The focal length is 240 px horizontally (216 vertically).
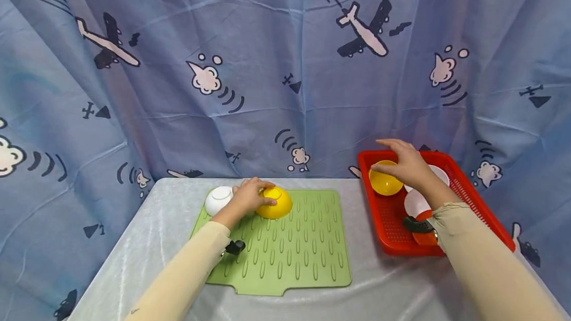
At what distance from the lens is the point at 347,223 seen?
2.184ft

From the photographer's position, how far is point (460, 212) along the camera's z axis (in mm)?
407

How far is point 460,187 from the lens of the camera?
0.650 meters

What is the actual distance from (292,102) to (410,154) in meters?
0.327

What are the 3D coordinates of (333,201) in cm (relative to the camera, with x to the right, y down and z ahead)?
(14.0, 13.5, 72.0)

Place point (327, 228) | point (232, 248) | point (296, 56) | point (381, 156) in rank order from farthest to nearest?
point (381, 156) > point (327, 228) > point (296, 56) > point (232, 248)

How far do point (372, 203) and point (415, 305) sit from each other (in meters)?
0.236

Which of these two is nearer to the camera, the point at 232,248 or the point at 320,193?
the point at 232,248

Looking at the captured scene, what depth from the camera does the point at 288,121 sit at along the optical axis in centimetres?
70.7

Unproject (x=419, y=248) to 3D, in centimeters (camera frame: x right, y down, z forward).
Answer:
(28.2, 20.6, 51.3)

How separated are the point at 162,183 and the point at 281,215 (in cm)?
43.2

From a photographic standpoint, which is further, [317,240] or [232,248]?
[317,240]

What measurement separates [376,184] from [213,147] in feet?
1.661

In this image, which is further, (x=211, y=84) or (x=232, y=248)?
(x=211, y=84)

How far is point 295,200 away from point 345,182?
176 mm

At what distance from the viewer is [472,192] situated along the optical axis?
612mm

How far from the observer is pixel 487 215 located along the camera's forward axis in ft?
1.829

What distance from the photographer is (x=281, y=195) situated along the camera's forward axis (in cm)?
68.6

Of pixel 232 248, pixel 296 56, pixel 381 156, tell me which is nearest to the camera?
pixel 232 248

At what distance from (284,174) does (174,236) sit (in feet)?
1.230

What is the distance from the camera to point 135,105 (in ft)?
2.287

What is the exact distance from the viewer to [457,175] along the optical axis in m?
0.668

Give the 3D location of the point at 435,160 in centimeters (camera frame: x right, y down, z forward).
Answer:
(44.9, -0.2, 73.1)
